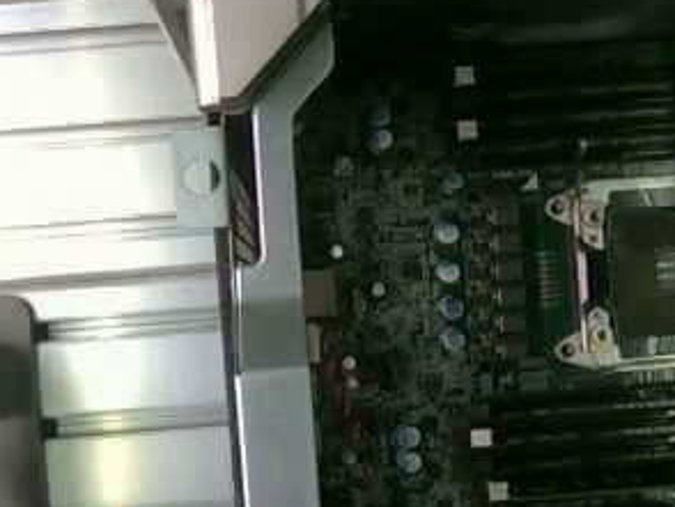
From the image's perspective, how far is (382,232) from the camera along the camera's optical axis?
355mm

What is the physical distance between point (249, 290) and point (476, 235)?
157 millimetres

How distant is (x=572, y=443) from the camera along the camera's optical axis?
0.350 metres

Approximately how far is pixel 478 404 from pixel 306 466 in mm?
162

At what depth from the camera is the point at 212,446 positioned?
36.7cm

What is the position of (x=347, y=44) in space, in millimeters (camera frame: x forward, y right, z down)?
(339, 4, -77)

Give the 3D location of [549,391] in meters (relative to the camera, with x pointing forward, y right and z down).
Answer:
(0.352, 0.083, 0.054)

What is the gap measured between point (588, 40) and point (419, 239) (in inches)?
4.03

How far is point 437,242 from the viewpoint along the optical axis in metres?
0.352

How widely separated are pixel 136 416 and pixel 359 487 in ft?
0.314

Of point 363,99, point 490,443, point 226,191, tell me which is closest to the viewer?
point 226,191

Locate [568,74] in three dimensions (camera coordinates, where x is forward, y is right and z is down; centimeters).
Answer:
(35.9, 9.0, -7.0)

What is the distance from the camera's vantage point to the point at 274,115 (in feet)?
0.728

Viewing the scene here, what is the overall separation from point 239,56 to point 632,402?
22.4 cm

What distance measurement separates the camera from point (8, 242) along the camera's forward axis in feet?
1.212

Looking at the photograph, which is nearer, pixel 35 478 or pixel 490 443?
pixel 490 443

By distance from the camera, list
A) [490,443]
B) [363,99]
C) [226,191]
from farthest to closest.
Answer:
1. [363,99]
2. [490,443]
3. [226,191]

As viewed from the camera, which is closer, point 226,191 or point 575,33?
point 226,191

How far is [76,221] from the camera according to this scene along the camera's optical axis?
0.370 metres

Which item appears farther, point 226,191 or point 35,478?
point 35,478

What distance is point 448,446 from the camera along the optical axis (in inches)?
13.80

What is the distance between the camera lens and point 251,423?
20.2cm

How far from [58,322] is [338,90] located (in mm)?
147
